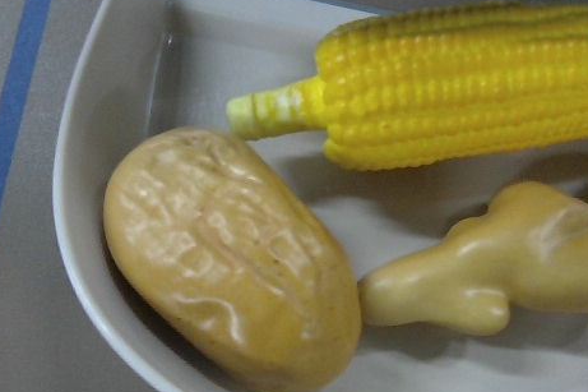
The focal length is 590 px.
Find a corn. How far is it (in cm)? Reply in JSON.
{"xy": [422, 87], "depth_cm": 17.7}
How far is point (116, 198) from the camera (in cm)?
17.4
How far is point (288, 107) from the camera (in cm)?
18.9
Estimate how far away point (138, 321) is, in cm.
17.5
